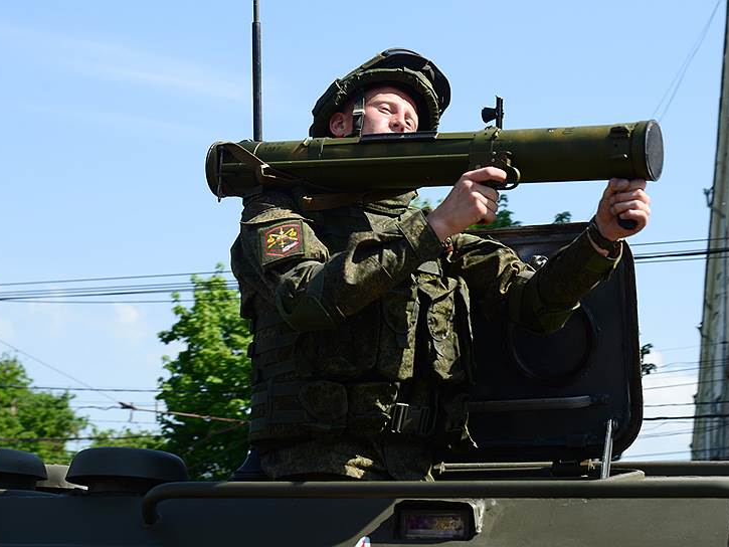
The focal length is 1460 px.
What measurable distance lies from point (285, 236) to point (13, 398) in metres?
41.7

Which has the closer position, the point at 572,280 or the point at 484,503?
the point at 484,503

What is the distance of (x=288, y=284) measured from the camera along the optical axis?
4.84m

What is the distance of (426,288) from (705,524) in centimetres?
164

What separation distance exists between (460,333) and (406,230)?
75 centimetres

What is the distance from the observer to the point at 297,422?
194 inches

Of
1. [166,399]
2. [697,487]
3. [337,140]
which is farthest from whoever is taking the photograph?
[166,399]

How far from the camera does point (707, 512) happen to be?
389cm

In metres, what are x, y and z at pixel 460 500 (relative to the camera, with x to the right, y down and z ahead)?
(0.27, 0.65, 4.18)

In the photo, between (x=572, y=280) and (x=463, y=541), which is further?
(x=572, y=280)

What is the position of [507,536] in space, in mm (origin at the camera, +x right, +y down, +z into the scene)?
(398, 732, 4060)

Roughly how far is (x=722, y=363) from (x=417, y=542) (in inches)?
1361

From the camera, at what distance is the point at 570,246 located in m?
5.29

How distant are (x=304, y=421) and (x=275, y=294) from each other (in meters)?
0.44

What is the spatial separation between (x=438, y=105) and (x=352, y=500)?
2.20 m

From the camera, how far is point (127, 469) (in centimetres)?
483

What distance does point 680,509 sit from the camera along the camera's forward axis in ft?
12.9

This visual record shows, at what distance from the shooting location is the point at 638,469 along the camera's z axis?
5423mm

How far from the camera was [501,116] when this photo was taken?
5199mm

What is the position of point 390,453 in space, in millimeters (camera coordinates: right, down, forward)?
(90, 620, 5015)

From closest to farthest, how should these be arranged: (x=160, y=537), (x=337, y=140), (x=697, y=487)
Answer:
(x=697, y=487), (x=160, y=537), (x=337, y=140)

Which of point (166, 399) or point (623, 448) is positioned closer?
point (623, 448)

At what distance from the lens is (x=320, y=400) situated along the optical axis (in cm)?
490
